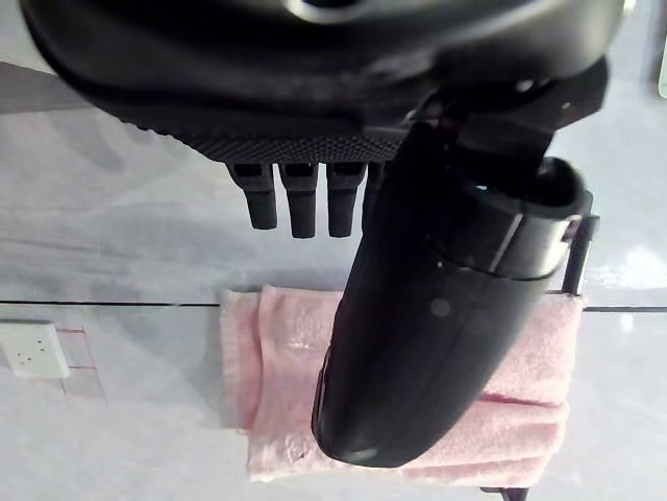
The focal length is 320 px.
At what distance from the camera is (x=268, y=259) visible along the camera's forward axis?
39.4 cm

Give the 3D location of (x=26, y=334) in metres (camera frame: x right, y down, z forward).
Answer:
(-0.482, 0.110, 0.471)

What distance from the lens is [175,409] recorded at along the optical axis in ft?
1.588

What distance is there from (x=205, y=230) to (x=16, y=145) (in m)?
0.253

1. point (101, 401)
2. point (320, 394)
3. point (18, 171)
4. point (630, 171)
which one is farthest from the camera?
point (101, 401)

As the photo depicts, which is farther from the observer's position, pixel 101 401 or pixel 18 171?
pixel 101 401

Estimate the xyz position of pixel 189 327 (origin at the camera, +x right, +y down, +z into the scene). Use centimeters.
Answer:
(-22.0, 9.1, 43.9)

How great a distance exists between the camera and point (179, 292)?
0.424 m

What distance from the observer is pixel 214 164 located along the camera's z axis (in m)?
0.366

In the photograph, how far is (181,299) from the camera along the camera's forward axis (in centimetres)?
42.6

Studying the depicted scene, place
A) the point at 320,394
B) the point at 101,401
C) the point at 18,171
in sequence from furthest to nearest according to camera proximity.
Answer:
the point at 101,401, the point at 18,171, the point at 320,394

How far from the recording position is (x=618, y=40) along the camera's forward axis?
0.291 metres

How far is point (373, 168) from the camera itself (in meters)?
0.135

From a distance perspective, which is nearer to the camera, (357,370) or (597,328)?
(357,370)

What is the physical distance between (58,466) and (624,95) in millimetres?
971

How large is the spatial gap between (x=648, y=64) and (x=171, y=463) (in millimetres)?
806

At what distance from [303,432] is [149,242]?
0.987 feet

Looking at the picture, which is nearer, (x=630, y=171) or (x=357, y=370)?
(x=357, y=370)

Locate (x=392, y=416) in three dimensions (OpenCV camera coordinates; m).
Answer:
(0.009, 0.033, 0.066)

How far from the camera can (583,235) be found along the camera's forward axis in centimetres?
28.6

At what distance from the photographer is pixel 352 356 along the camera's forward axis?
64mm

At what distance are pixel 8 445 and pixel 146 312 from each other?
17.04 inches

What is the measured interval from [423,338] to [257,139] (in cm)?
5.2
